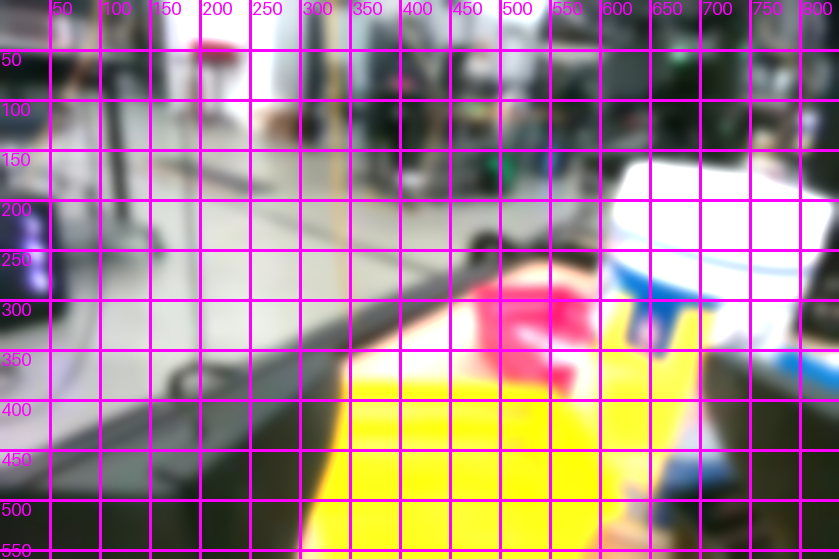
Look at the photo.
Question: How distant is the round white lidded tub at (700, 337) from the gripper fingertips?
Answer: Around 18.2 cm.

